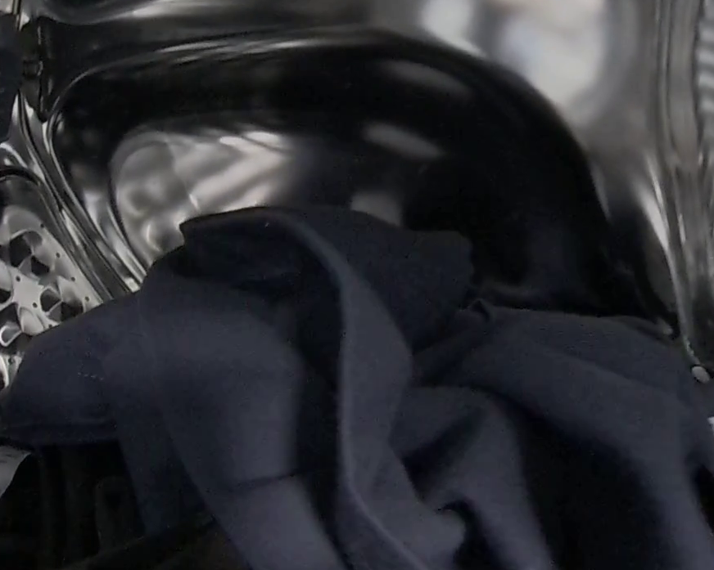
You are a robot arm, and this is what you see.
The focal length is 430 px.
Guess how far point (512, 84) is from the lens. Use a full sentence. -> The camera is separated from point (512, 84) by 5.4 in.
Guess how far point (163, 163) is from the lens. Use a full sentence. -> The camera is separated from point (163, 163) by 7.9 in.
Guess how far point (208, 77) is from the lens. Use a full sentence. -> The camera is separated from point (208, 77) by 6.8 in.
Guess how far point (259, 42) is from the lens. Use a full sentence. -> The camera is separated from point (259, 42) by 6.3 in.
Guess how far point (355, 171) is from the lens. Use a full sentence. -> The camera is separated from point (355, 171) by 7.1 in.
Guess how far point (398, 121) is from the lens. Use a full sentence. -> The camera is separated from point (398, 121) by 6.4 in.
